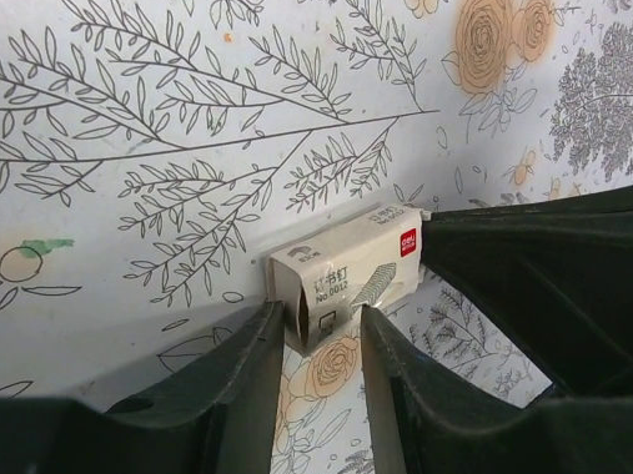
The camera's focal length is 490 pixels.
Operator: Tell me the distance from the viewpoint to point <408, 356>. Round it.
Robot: 4 inches
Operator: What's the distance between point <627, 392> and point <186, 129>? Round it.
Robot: 6 inches
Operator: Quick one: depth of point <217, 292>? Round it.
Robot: 6 inches
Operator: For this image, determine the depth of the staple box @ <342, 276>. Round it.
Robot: 6 inches
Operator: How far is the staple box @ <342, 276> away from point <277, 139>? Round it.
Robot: 2 inches
